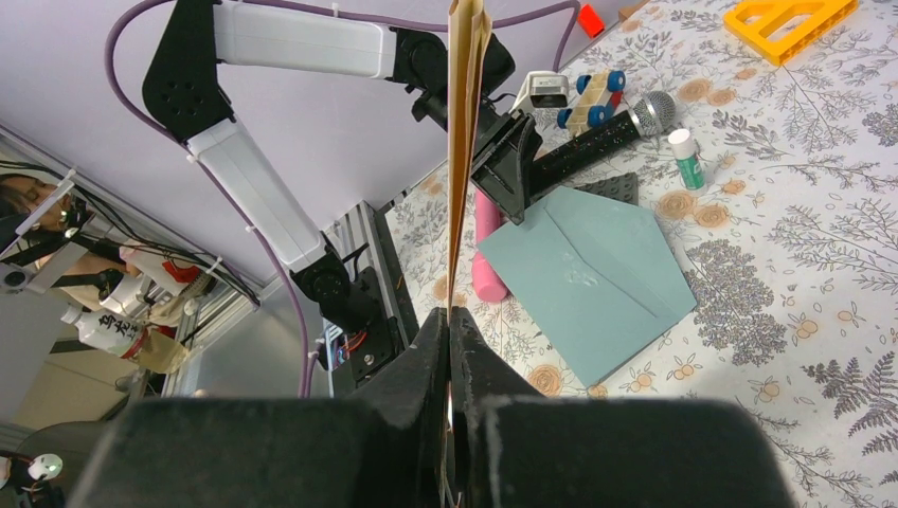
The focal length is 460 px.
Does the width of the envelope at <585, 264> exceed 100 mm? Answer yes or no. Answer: Yes
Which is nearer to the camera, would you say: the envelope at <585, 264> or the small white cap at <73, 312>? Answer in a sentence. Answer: The envelope is nearer.
